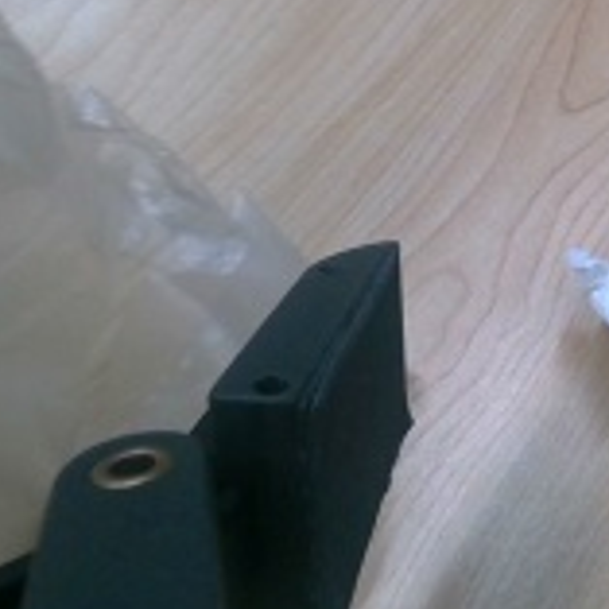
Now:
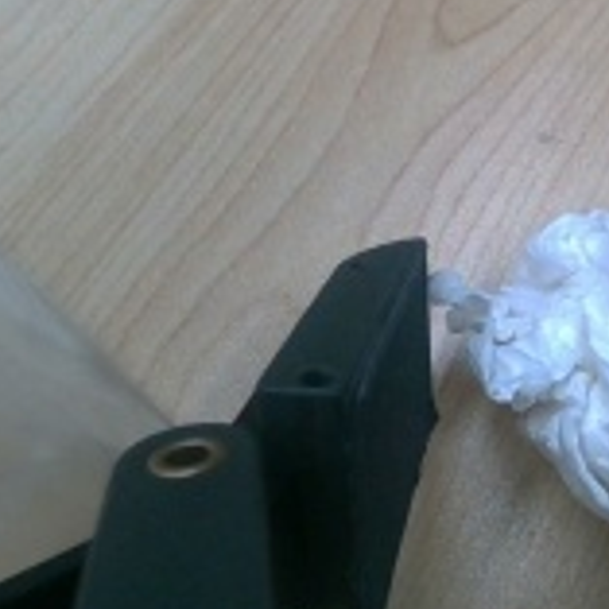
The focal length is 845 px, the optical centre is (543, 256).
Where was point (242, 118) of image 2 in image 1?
[425, 151]
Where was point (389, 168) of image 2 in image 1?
[528, 192]
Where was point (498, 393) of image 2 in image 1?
out of view
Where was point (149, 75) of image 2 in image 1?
[359, 118]
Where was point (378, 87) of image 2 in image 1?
[520, 136]
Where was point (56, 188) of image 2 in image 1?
[298, 188]
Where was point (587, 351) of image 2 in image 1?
out of view
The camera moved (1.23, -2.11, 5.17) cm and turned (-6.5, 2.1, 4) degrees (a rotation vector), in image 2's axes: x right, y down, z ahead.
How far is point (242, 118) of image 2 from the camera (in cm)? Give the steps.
Same point in image 1: (425, 151)
Lens distortion: small
With the camera's turn undone = (425, 151) rotated by (6.5, -2.1, -4) degrees = (380, 61)
Disparity in x = 380 - 242 = 138 px
Pixels from centre = 380 - 543 = -163 px
Depth = (focal length · move right - pixels from centre · move ahead) / disparity = (845 · 1.23 - (-163) · 5.17) / 138 = (1039.35 - (-842.71)) / 138 = 1882.06 / 138 = 13.6 cm
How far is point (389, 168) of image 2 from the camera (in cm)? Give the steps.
Same point in image 1: (528, 192)
Lens distortion: small
With the camera's turn undone = (528, 192) rotated by (6.5, -2.1, -4) degrees = (489, 97)
Disparity in x = 489 - 389 = 100 px
Pixels from centre = 489 - 543 = -54 px
Depth = (focal length · move right - pixels from centre · move ahead) / disparity = (845 · 1.23 - (-54) · 5.17) / 100 = (1039.35 - (-279.18)) / 100 = 1318.53 / 100 = 13.2 cm
